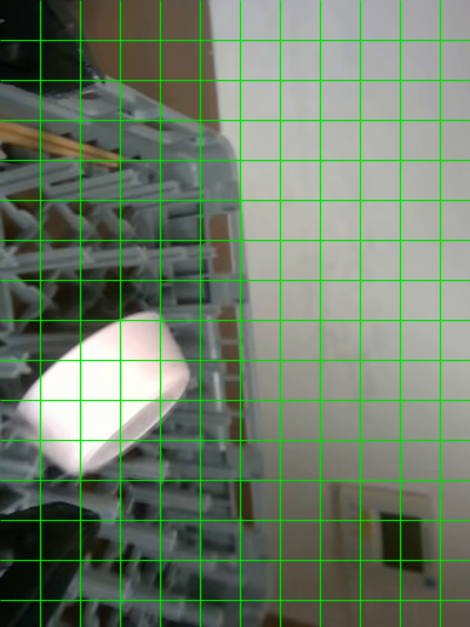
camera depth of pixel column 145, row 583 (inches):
16.0
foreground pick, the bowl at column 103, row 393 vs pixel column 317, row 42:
bowl at column 103, row 393
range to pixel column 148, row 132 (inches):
13.6
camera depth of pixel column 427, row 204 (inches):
21.0
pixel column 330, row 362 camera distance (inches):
24.2
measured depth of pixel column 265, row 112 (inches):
23.8
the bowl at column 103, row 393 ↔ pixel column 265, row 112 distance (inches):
20.0
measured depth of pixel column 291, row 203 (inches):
23.9
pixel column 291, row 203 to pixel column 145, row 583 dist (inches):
19.2
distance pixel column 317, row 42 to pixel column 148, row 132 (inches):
14.2
